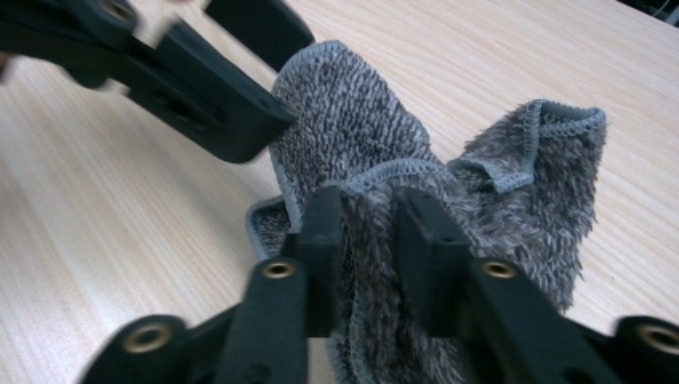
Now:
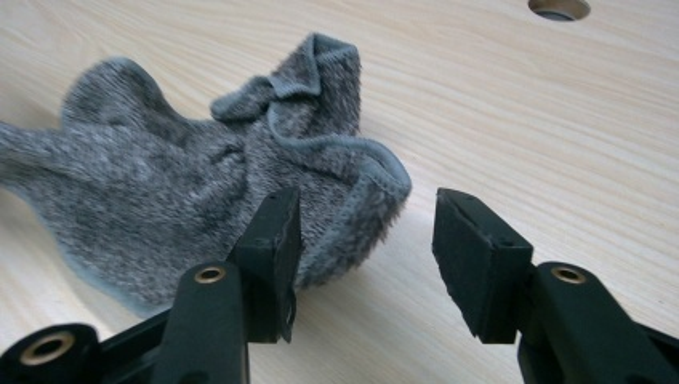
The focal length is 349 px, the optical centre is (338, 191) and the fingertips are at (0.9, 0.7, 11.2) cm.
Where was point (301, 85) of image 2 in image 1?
[509, 164]
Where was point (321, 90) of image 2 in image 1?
[536, 167]
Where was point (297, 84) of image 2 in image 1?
[506, 162]
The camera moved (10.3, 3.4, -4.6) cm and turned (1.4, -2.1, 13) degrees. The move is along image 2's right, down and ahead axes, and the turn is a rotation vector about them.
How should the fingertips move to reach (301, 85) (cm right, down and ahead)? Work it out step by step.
Match in image 1: (509, 164)
Lens distortion: small
Without the rotation = (509, 164) rotated by (-1.4, 2.1, -13) degrees = (515, 132)
Disparity in x = 515 - 301 = 214 px
Pixels from centre = 515 - 338 = 177 px
Depth = (focal length × move right - pixels from centre × move ahead) / disparity = (349 × 10.3 - 177 × (-4.6)) / 214 = (3594.7 - (-814.2)) / 214 = 4408.9 / 214 = 20.6 cm
Right of the camera = (x - centre x) × depth / focal length = (301 - 338) × 20.6 / 349 = -2.2 cm
Down from the camera = (y - centre y) × depth / focal length = (85 - 191) × 20.6 / 349 = -6.3 cm
Offset = (right, down, depth) - fingertips = (-2.2, -6.3, 20.6) - (0.9, 0.7, 11.2) = (-3.1, -7.0, 9.4) cm
Is that point where the fingertips would close? no
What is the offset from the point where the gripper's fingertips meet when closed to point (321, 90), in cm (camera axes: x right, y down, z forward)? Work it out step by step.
Match in image 1: (536, 167)
Lens distortion: small
Without the rotation = (536, 167) rotated by (-1.4, 2.1, -13) degrees = (543, 129)
Disparity in x = 543 - 321 = 222 px
Pixels from centre = 543 - 338 = 205 px
Depth = (focal length × move right - pixels from centre × move ahead) / disparity = (349 × 10.3 - 205 × (-4.6)) / 222 = (3594.7 - (-943)) / 222 = 4537.7 / 222 = 20.4 cm
Right of the camera = (x - centre x) × depth / focal length = (321 - 338) × 20.4 / 349 = -1.0 cm
Down from the camera = (y - centre y) × depth / focal length = (90 - 191) × 20.4 / 349 = -5.9 cm
Offset = (right, down, depth) - fingertips = (-1.0, -5.9, 20.4) - (0.9, 0.7, 11.2) = (-1.9, -6.6, 9.2) cm
Is that point where the fingertips would close? no
